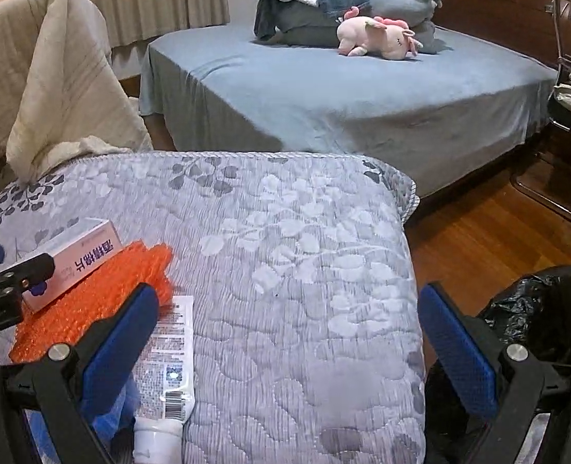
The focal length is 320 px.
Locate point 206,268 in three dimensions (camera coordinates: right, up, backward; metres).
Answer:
(-0.066, -0.032, -0.259)

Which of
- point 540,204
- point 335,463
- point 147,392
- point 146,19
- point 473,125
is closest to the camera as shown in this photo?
point 335,463

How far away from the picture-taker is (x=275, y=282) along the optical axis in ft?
0.808

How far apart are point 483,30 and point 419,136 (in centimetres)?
172.8

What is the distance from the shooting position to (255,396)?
180mm

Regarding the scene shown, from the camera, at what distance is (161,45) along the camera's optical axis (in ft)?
4.687

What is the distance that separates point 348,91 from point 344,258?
520 mm

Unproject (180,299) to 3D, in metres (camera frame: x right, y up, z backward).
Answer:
(-0.082, -0.054, -0.236)

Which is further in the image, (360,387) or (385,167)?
(385,167)

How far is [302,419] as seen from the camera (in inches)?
6.58

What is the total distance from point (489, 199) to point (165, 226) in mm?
1218

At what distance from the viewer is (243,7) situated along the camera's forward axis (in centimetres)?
211.3

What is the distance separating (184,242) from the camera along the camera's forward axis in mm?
282

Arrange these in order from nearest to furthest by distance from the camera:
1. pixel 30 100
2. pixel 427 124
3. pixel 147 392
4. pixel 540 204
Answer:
pixel 147 392 < pixel 30 100 < pixel 427 124 < pixel 540 204

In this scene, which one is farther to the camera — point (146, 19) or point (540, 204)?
point (146, 19)

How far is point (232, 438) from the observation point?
159 millimetres

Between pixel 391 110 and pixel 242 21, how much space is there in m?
2.115

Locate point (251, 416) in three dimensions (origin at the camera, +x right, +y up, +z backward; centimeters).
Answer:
(-2.1, -11.4, -17.0)

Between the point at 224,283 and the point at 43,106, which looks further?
the point at 43,106

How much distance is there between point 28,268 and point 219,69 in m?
0.875

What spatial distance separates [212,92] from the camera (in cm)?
79.9

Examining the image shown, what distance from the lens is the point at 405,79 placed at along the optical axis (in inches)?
29.36

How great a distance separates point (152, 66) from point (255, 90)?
4.623ft
